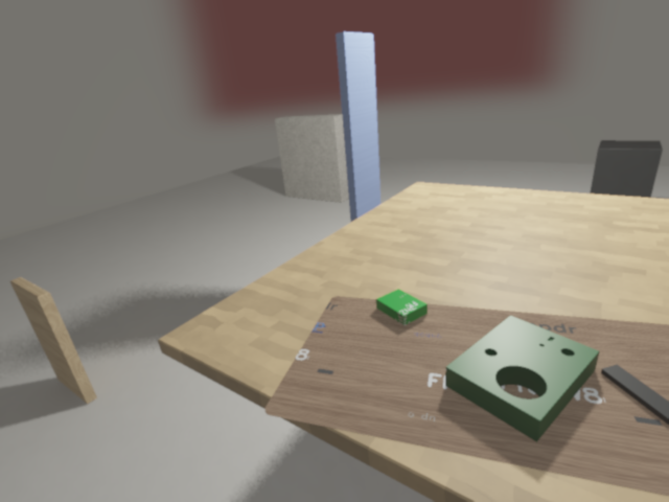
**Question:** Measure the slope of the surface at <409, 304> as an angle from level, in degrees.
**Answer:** 0 deg.

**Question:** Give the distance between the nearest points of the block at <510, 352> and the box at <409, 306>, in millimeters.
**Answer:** 115 mm.

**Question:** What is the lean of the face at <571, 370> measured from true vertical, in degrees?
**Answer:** 90 deg.

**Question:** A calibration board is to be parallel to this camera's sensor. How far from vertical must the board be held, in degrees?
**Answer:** 24 deg.

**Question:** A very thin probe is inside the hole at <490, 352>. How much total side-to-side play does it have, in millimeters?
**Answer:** 16 mm.

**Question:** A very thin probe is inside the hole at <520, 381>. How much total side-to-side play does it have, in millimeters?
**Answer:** 53 mm.

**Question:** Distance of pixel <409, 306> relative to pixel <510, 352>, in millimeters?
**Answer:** 172 mm.

